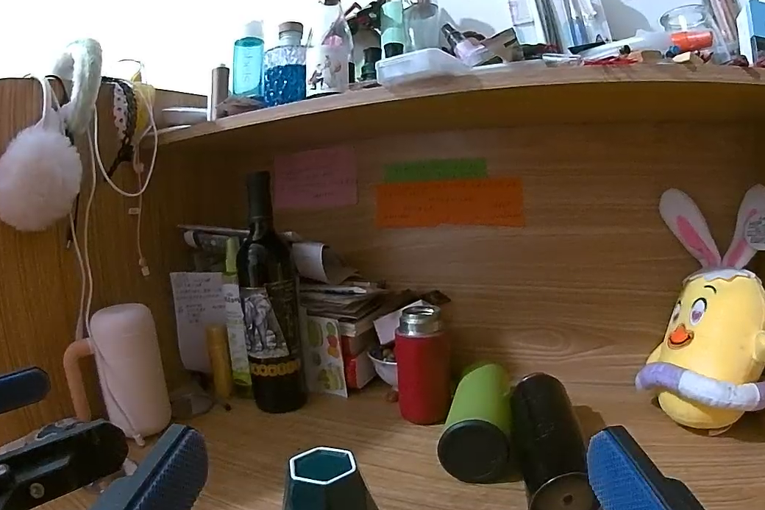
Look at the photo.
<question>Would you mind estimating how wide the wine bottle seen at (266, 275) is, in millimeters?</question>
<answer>69 millimeters.</answer>
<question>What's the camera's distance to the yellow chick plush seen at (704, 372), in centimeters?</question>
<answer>37.0 centimeters.</answer>
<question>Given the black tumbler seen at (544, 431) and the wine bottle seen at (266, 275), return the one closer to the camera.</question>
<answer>The black tumbler.</answer>
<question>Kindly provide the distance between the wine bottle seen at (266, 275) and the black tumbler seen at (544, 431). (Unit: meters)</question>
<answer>0.348 meters.</answer>
